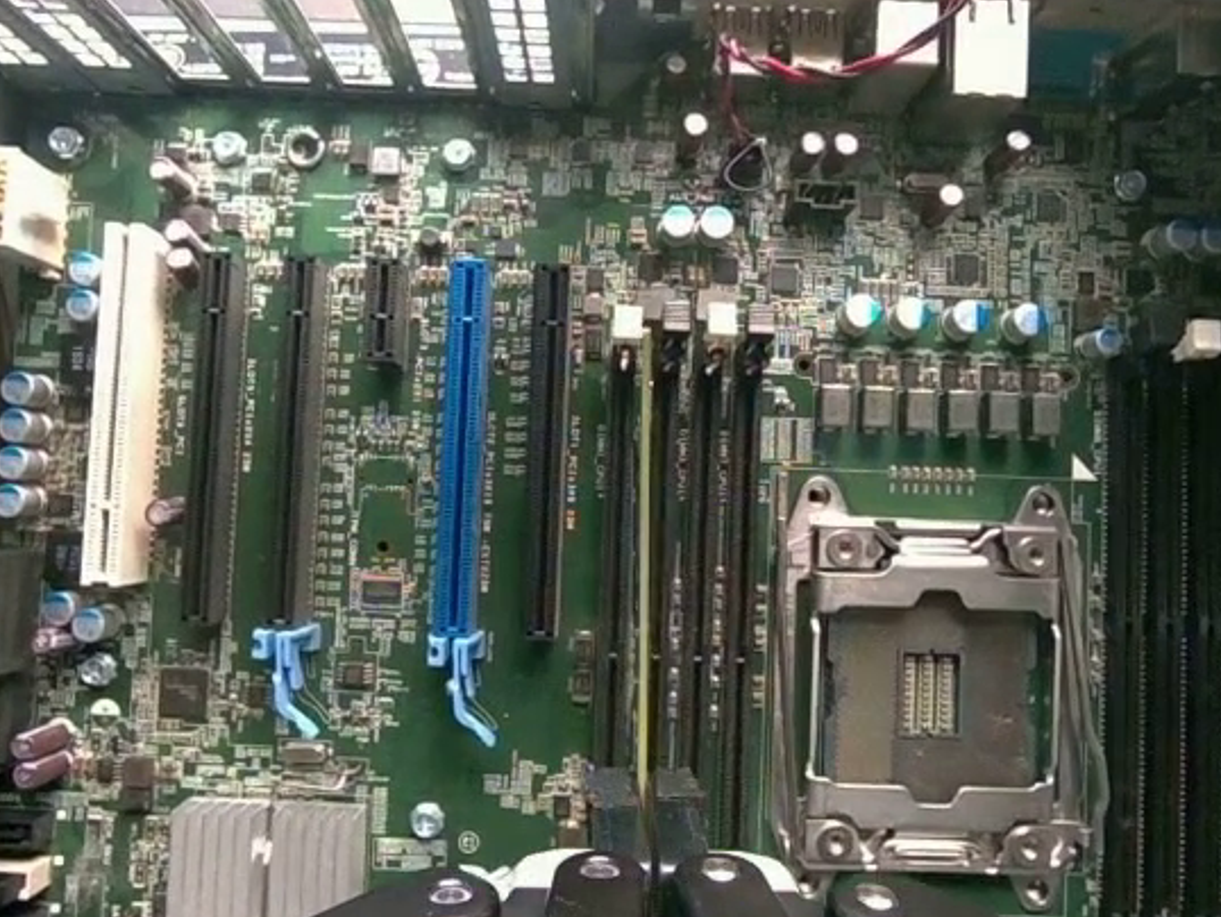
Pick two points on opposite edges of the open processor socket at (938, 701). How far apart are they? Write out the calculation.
Physical size ≈ 8.3 cm
Endpoints: (932, 870), (946, 523)
Size in the image = √((946 - 932)² + (870 - 523)²) = 347 px
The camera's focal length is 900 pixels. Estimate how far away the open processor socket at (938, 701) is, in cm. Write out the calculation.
Distance from the camera = focal length · physical size / size in the image = 900 · 8.3 / 347 = 21.5 cm
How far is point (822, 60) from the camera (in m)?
0.21
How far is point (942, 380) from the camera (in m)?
0.22
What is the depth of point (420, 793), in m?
0.22
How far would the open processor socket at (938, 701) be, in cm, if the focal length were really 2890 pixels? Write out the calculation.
Distance from the camera = focal length · physical size / size in the image = 2890 · 8.3 / 347 = 69.1 cm
